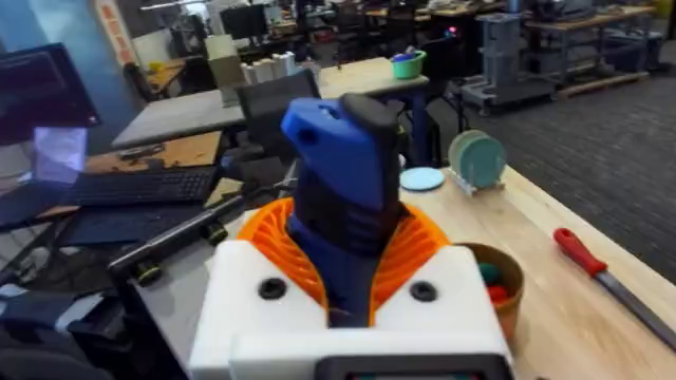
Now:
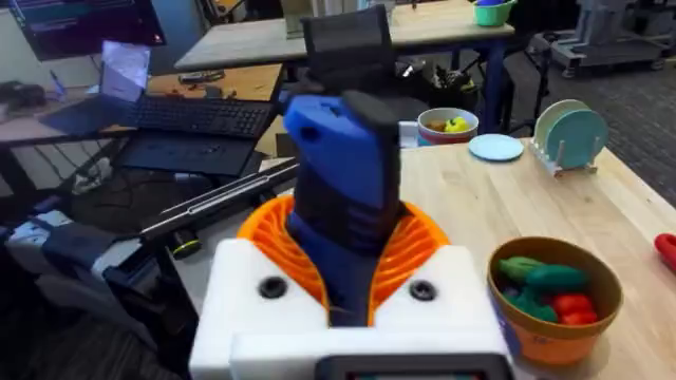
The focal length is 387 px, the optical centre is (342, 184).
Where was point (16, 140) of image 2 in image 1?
out of view
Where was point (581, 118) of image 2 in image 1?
[482, 144]
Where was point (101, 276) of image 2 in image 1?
[66, 330]
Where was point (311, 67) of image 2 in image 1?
[249, 130]
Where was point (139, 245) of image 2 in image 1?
[102, 298]
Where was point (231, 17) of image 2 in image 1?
[166, 93]
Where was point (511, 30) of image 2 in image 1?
[426, 80]
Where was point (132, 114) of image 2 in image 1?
[73, 193]
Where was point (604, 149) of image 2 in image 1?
[507, 167]
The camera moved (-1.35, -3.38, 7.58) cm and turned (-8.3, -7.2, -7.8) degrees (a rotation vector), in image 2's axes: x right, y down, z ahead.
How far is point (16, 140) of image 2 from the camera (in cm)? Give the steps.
Match in image 1: out of view, so can't triangulate
Estimated depth ≈ 144.7 cm
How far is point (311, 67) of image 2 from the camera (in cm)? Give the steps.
Match in image 1: (249, 130)
Lens distortion: small
Without the rotation = (249, 130) rotated by (8.3, 7.2, 7.8) degrees = (309, 64)
Shift in y = 64 - 67 = -3 px, too small to triangulate
Estimated depth ≈ 200.5 cm
